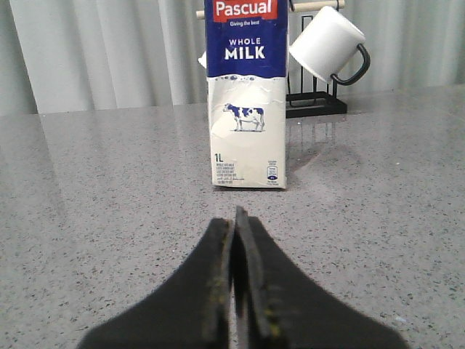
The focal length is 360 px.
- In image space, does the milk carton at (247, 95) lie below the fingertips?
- No.
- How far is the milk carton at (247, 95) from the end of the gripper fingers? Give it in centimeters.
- 22.7 centimeters.
